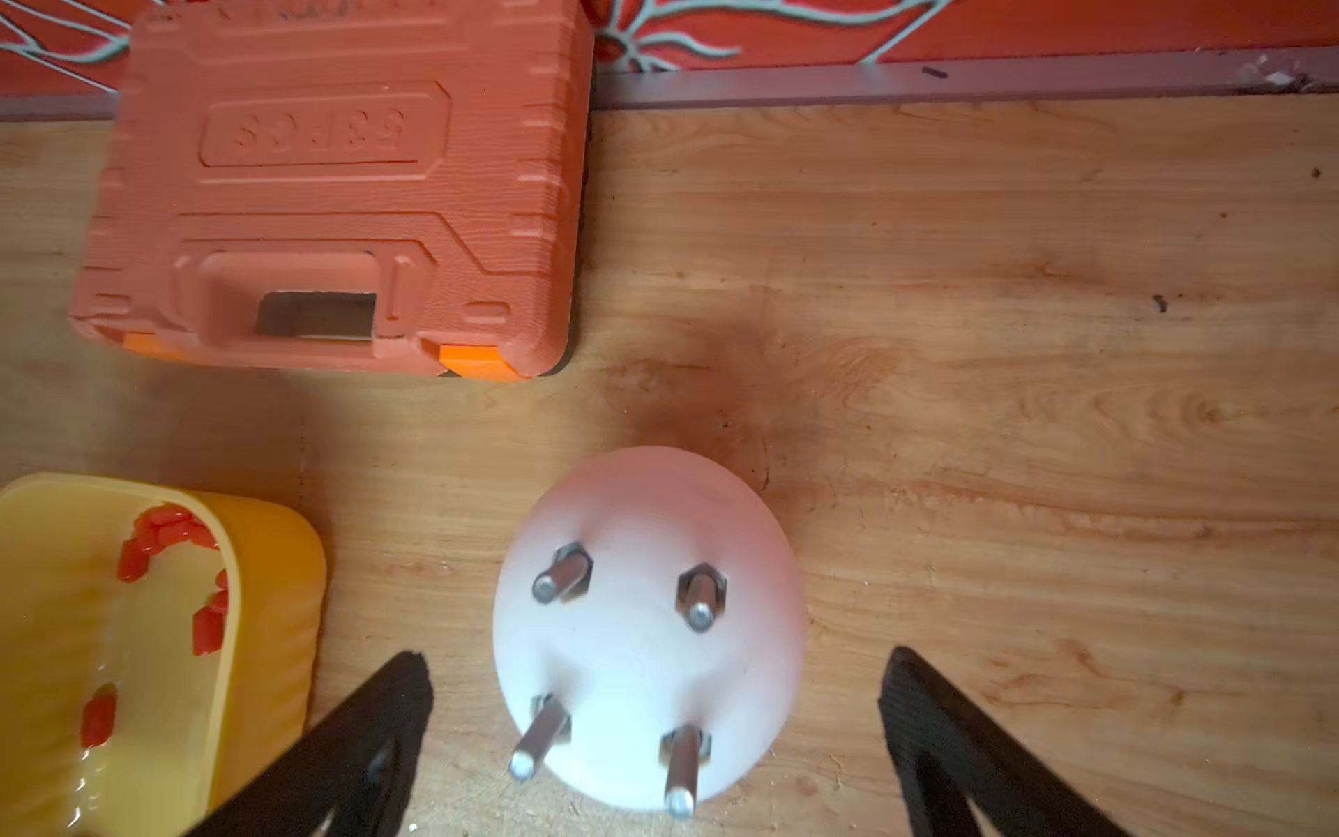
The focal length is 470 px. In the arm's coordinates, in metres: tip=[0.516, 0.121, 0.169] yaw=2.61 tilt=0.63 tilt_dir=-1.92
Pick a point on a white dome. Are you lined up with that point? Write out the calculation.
White dome: at (638, 673)
Going straight down, the gripper lands at: (678, 615)
Error right in the picture ~ -0.012 m
Error up in the picture ~ -0.015 m
Picture right, in the arm's axes = (cos(yaw), sin(yaw)) = (cos(2.61), sin(2.61)) = (-0.862, 0.507)
Picture up, in the arm's axes = (-sin(yaw), cos(yaw)) = (-0.507, -0.862)
Move = error right * picture right + error up * picture up = -0.012 * (-0.862, 0.507) + (-0.015) * (-0.507, -0.862) = (0.018, 0.007) m
Target = tip + move = (0.516, 0.121) + (0.018, 0.007) = (0.534, 0.128) m
Length of the move = sqrt(0.018**2 + 0.007**2) = 0.019 m
Lined up (within 0.02 m)? 0.019 < 0.02, so yes
